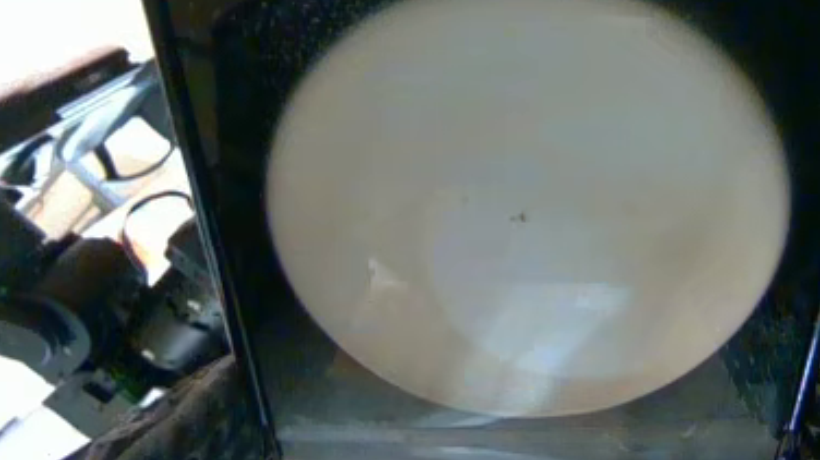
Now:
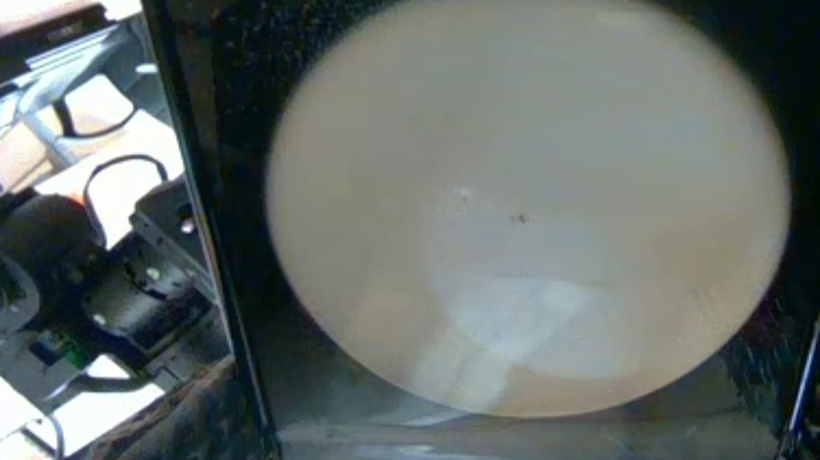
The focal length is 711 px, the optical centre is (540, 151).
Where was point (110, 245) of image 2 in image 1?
[151, 282]
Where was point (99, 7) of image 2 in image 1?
[122, 52]
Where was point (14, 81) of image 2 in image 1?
[47, 132]
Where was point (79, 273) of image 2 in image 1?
[125, 311]
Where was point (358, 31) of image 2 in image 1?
moved
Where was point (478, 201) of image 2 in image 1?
moved
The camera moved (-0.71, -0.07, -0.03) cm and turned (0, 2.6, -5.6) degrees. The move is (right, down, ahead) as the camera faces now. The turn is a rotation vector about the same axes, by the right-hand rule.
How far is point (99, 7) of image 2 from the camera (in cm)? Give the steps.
Same point in image 1: (122, 52)
Lens distortion: small
Corrected for the turn = (122, 52) rotated by (0, -2.6, 5.6) degrees = (90, 6)
Shift in x = 90 - 99 = -9 px, too small to triangulate
Depth: about 58.2 cm
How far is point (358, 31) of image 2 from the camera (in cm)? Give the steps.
Same point in image 1: it moved, so can't triangulate
Depth: about 6.9 cm
